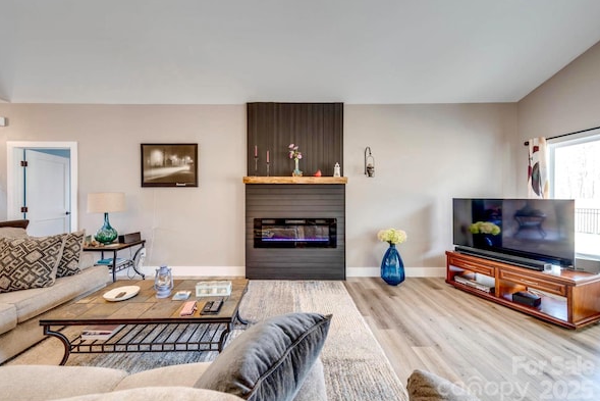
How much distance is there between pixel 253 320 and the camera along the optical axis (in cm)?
227

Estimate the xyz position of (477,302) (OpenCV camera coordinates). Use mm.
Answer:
(1964, 1135, 2826)

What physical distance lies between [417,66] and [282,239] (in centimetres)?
278

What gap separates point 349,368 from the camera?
173 cm

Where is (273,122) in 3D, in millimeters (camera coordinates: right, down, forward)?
(-397, -1119, 3523)

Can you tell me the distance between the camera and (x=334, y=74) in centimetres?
307

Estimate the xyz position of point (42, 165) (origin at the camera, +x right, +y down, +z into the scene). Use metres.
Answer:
(-3.96, -0.53, 3.60)

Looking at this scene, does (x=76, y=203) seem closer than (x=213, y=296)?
No

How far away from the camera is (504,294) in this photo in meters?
2.81

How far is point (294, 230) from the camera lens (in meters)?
3.57

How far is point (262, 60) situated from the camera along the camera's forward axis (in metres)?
2.82

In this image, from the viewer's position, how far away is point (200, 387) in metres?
0.61

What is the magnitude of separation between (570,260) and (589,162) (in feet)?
4.23

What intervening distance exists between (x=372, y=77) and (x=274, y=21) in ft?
4.55

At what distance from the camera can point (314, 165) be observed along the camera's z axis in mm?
3584

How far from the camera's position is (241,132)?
3.59 metres

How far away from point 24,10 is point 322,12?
283cm

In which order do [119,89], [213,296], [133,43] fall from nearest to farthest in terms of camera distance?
[213,296] → [133,43] → [119,89]

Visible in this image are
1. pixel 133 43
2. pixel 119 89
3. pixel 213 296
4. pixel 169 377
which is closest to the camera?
pixel 169 377

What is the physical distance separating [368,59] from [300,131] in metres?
1.22

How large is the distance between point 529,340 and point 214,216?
11.9 ft

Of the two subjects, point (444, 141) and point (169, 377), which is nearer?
point (169, 377)
